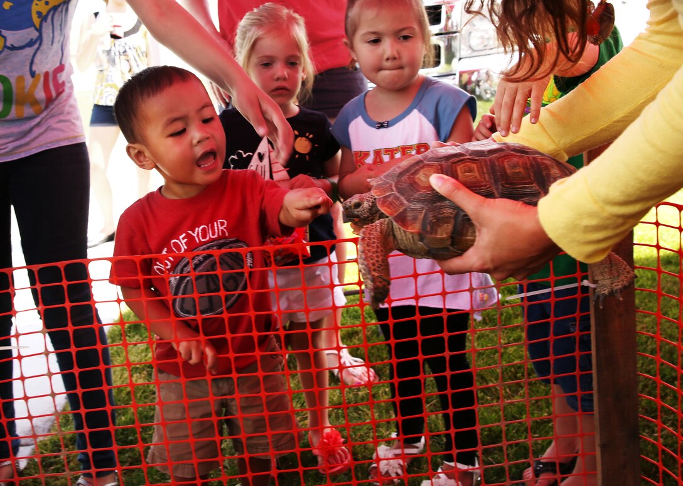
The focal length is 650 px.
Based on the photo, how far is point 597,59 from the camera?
2.37m

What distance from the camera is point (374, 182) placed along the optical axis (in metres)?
2.08

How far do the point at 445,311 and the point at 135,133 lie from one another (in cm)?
123

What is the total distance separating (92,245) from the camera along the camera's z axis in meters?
6.62

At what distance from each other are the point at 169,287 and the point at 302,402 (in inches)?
61.9

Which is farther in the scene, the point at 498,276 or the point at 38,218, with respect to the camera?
the point at 38,218

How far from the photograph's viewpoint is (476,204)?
164 cm

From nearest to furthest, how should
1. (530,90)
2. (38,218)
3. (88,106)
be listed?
(530,90) < (38,218) < (88,106)

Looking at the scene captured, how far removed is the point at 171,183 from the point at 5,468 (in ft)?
4.91

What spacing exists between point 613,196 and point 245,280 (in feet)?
4.23

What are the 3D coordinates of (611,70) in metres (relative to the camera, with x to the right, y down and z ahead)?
(0.82, -0.53, 1.97)

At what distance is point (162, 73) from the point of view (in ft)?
7.34

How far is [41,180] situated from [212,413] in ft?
3.84

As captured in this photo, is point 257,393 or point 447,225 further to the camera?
point 257,393

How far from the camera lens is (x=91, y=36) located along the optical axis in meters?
6.72

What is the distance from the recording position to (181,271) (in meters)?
2.15

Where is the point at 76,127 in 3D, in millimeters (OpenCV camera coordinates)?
(-1092, -478, 2664)

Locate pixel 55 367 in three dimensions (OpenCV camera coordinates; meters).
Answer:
(-1.83, 0.80, 4.12)

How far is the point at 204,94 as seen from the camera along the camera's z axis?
7.43ft

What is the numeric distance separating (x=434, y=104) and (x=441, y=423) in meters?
1.54

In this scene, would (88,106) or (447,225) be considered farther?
(88,106)

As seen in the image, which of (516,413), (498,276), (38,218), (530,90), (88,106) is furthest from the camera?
(88,106)

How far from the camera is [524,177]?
6.05 ft
